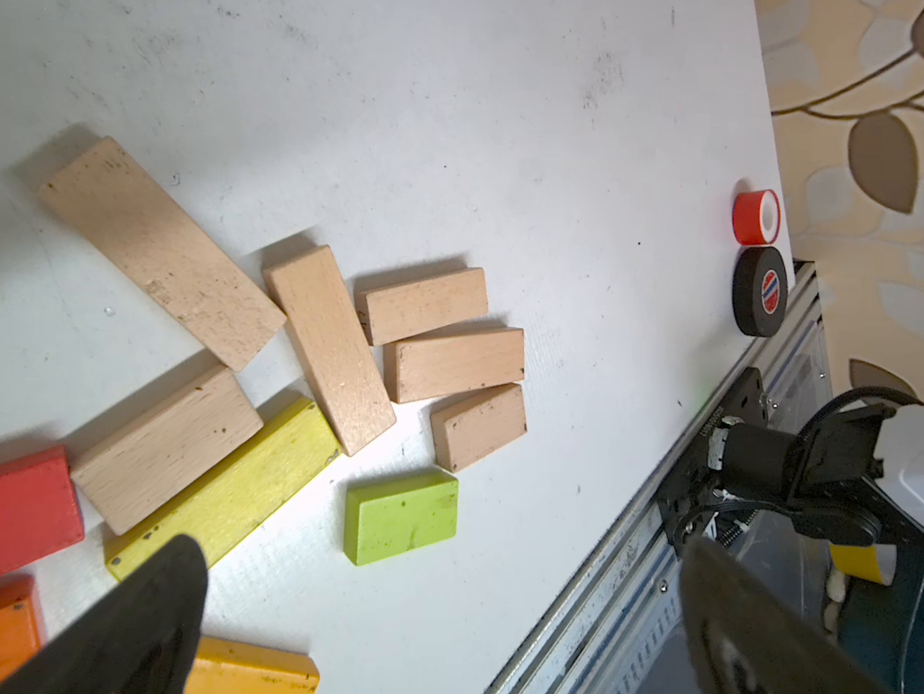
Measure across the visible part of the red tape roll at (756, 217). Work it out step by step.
Actual size: about 4.9 cm
Edges: (757, 191), (757, 245)
Size in pixels = 245 - 191 = 54 px
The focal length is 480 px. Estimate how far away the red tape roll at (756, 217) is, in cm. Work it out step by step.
Distance = focal length * actual size / size in pixels = 480 * 4.9 / 54 = 43.6 cm
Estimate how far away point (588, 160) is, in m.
0.340
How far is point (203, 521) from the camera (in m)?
0.187
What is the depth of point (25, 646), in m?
0.155
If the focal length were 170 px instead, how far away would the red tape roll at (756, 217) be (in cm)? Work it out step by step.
Distance = focal length * actual size / size in pixels = 170 * 4.9 / 54 = 15.4 cm
